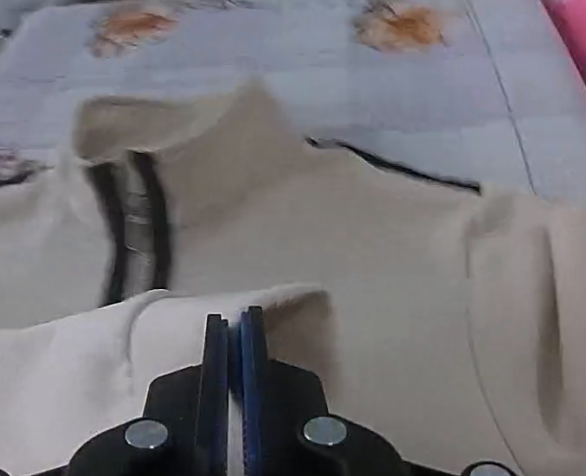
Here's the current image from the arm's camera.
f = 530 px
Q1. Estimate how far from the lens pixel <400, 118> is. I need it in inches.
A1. 14.6 in.

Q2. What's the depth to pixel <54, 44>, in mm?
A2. 504 mm.

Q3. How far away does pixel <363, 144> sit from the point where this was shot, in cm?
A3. 36.1 cm.

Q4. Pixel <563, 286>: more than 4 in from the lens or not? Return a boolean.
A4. True

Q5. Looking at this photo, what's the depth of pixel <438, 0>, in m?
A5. 0.451 m.

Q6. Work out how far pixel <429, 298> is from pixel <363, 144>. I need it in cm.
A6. 13.3 cm.

